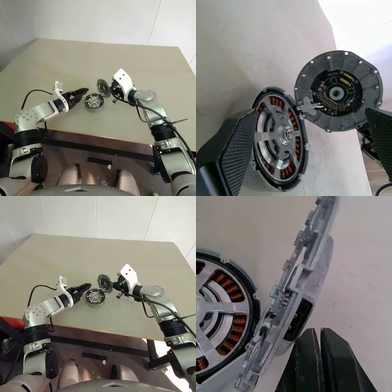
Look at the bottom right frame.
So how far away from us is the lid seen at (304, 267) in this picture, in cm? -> 10.2 cm.
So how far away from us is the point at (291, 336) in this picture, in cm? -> 11.4 cm.
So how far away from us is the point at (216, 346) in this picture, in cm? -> 15.5 cm.
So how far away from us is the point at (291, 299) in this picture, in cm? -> 10.1 cm.
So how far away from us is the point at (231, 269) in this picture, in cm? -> 18.1 cm.
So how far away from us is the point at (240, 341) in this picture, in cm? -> 15.7 cm.
